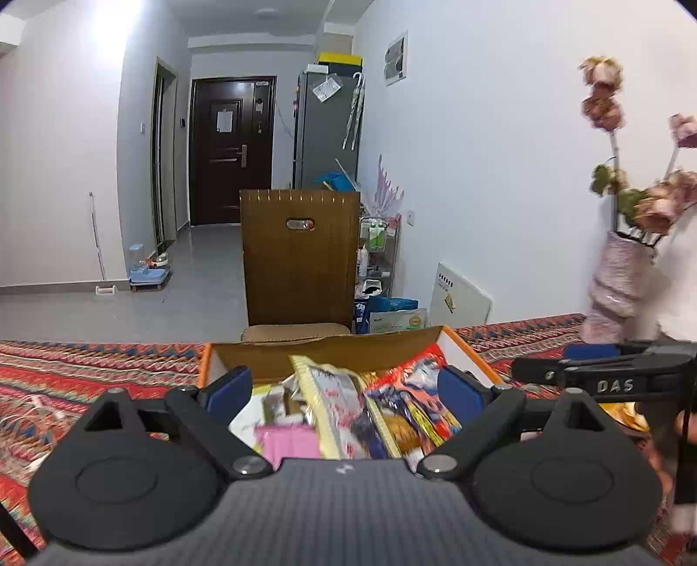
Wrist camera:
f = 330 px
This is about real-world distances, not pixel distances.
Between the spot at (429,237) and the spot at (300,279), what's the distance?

2.7 ft.

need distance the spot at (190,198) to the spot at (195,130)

3.2 ft.

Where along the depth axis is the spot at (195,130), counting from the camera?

12.3 ft.

